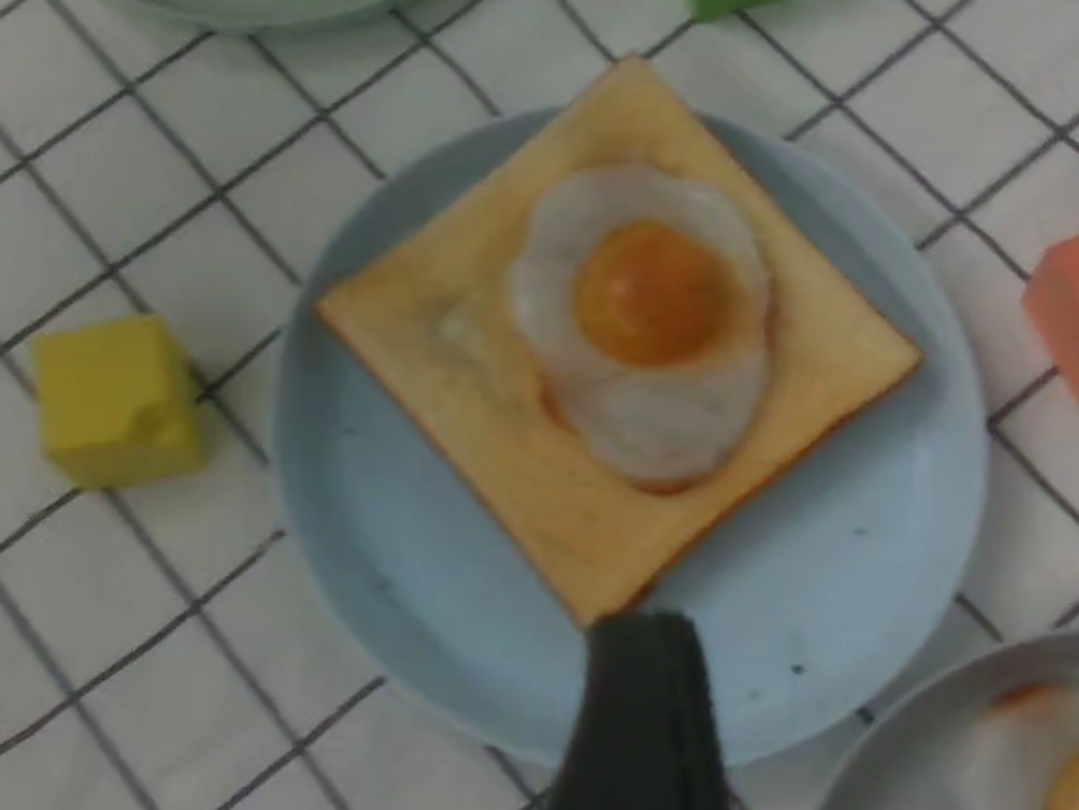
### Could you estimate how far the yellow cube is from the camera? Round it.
Estimated at 43 cm.

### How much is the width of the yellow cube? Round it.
Just about 4 cm.

